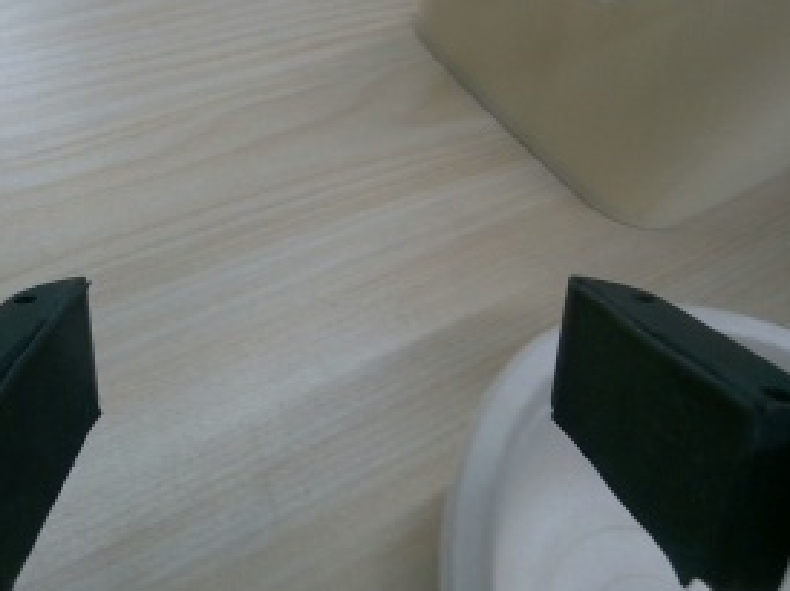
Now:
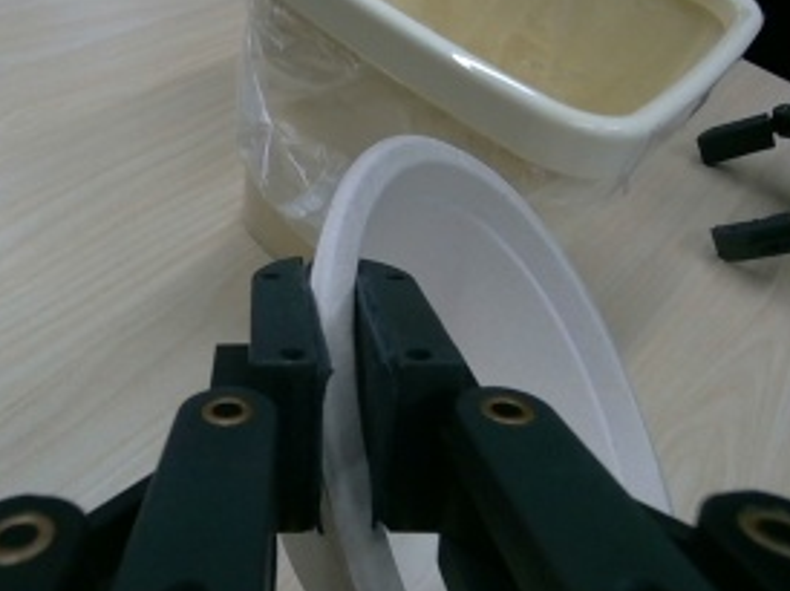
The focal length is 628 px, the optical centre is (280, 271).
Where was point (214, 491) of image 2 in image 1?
on the gripper
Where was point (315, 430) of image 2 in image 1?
on the gripper
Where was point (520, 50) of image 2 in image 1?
out of view
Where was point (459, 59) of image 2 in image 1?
out of view
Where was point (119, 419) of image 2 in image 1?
[231, 180]
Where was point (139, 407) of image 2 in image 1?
[258, 174]
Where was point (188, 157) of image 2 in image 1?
out of view
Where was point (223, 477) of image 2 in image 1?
on the gripper
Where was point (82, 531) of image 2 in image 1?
on the gripper
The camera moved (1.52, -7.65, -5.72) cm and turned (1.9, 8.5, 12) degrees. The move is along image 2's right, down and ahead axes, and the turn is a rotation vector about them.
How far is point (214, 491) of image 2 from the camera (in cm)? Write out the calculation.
Match in image 1: it moves with the camera, so can't triangulate
Estimated depth ≈ 5.9 cm
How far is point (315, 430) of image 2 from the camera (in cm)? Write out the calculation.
Match in image 1: it moves with the camera, so can't triangulate
Estimated depth ≈ 7.9 cm
